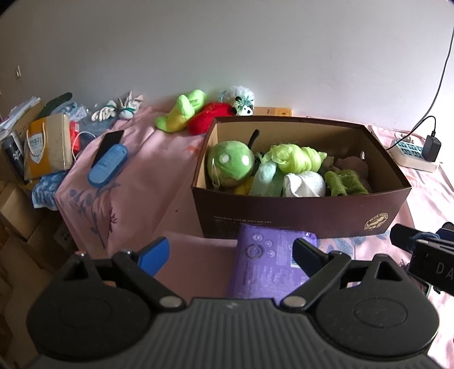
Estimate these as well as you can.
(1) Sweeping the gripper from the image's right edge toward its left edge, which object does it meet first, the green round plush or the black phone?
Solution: The green round plush
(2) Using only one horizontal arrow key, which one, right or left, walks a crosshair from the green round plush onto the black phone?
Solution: Left
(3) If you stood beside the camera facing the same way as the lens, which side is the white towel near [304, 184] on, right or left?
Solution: Right
